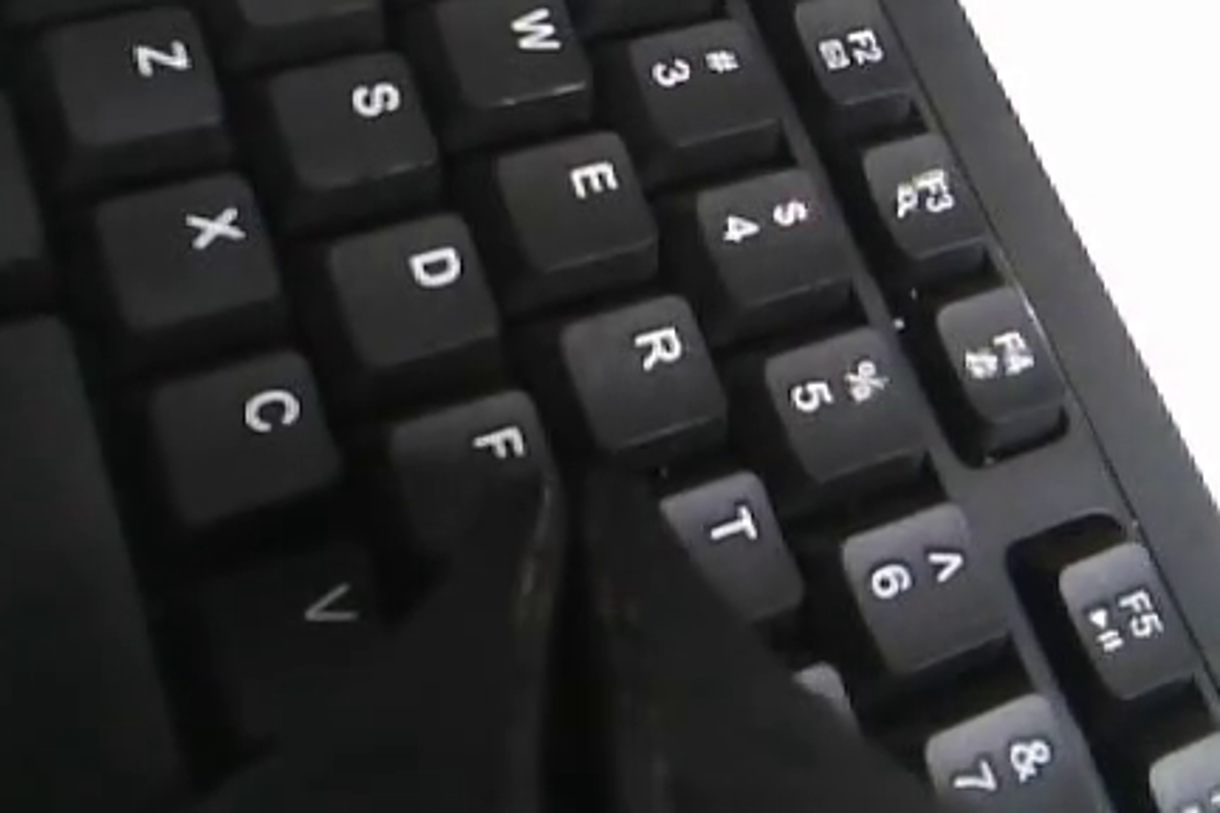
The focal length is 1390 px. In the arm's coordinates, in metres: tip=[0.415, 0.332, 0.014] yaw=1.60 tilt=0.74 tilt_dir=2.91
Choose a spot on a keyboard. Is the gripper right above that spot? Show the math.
Keyboard: pixel (261, 108)
Where the gripper would land: (549, 659)
Error right in the picture ~ -0.030 m
Error up in the picture ~ 0.053 m
Picture right, in the arm's axes = (cos(yaw), sin(yaw)) = (cos(1.60), sin(1.60)) = (-0.029, 1.000)
Picture up, in the arm's axes = (-sin(yaw), cos(yaw)) = (-1.000, -0.029)
Move = error right * picture right + error up * picture up = -0.030 * (-0.029, 1.000) + 0.053 * (-1.000, -0.029) = (-0.052, -0.032) m
Goal = tip + move = (0.415, 0.332) + (-0.052, -0.032) = (0.363, 0.300) m
Distance to move = sqrt((-0.052)**2 + (-0.032)**2) = 0.061 m
Lined up (within 0.02 m)? 0.061 >= 0.02, so no
